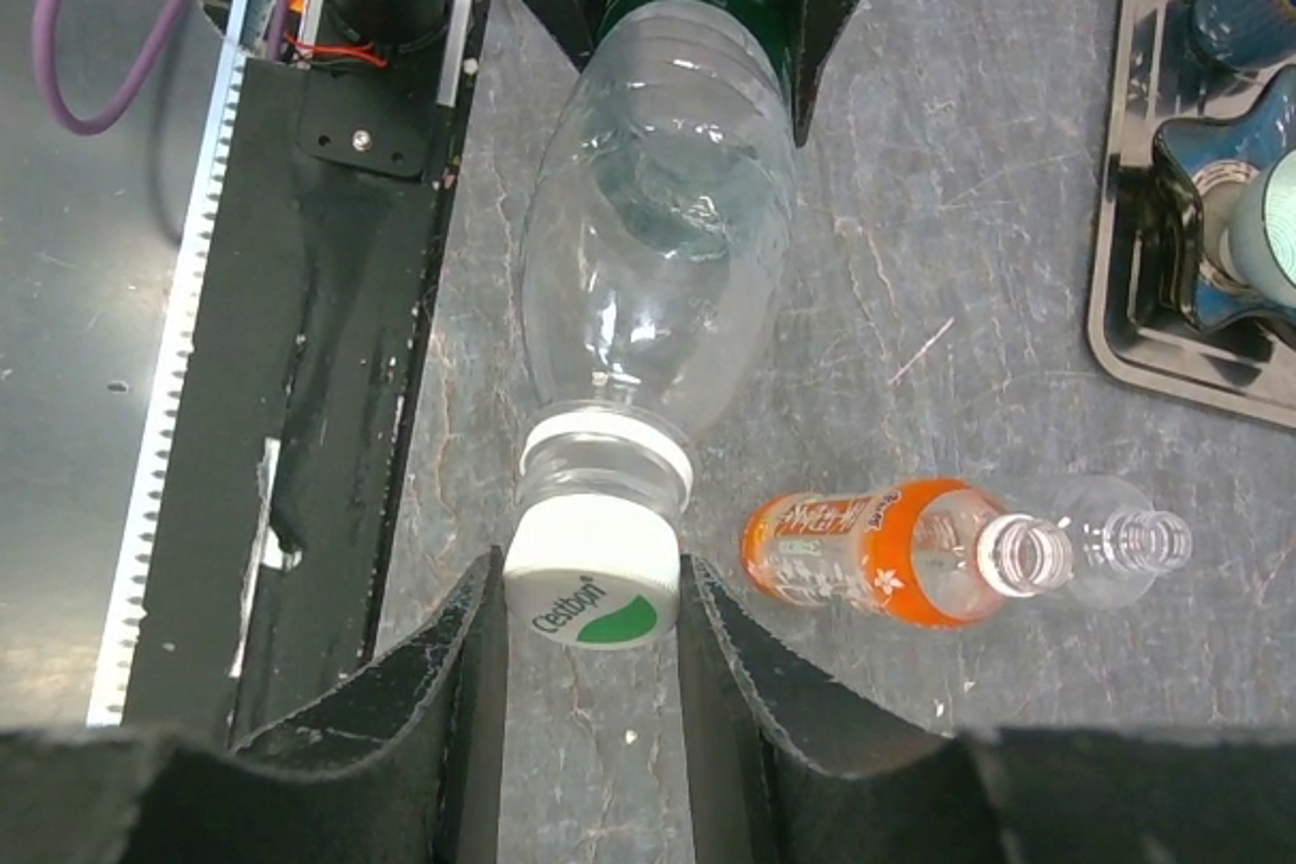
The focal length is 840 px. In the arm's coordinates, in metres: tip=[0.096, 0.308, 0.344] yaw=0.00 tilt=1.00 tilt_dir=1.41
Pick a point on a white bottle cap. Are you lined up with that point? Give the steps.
White bottle cap: at (591, 574)
Spot straight below the gripper: (596, 580)
Offset right in the picture ≈ -0.005 m
Offset up in the picture ≈ 0.001 m
Picture right, in the arm's axes = (cos(yaw), sin(yaw)) = (cos(0.00), sin(0.00)) = (1.000, 0.000)
Picture up, in the arm's axes = (-sin(yaw), cos(yaw)) = (0.000, 1.000)
Move = offset right * picture right + offset up * picture up = -0.005 * (1.000, 0.000) + 0.001 * (0.000, 1.000) = (-0.005, 0.001) m
Goal = tip + move = (0.096, 0.308) + (-0.005, 0.001) = (0.091, 0.309) m
Length of the move = sqrt((-0.005)^2 + 0.001^2) = 0.005 m
Lined up (within 0.02 m)? 0.005 < 0.02, so yes
